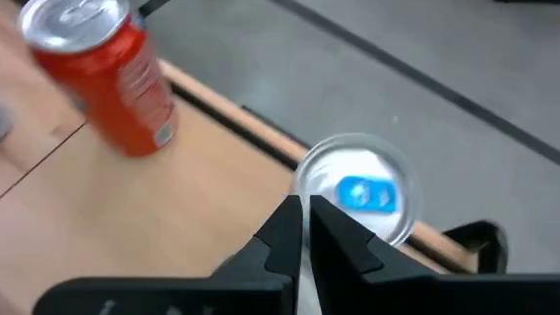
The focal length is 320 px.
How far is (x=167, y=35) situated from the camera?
148.4 cm

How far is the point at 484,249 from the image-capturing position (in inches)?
11.17

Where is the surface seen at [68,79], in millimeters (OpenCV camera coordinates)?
(-116, -43, 173)

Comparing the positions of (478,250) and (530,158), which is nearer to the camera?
(478,250)

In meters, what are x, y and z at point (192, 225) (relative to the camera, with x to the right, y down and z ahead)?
(-0.068, 0.053, 0.249)

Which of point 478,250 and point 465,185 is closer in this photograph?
point 478,250

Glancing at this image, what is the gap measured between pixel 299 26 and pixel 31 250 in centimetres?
154.9

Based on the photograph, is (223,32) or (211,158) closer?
(211,158)

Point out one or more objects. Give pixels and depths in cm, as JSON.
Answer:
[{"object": "blue-topped can", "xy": [361, 191], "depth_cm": 12.7}]

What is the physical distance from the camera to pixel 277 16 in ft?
5.223

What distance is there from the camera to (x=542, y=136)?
140.7cm

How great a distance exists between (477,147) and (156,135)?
145.2cm

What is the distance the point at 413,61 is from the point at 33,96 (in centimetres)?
155.3

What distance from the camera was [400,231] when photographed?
12.4 centimetres

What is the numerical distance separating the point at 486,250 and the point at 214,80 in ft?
4.207

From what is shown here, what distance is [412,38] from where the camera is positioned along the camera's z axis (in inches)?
62.91

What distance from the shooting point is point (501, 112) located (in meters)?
1.446

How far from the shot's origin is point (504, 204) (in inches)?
49.33
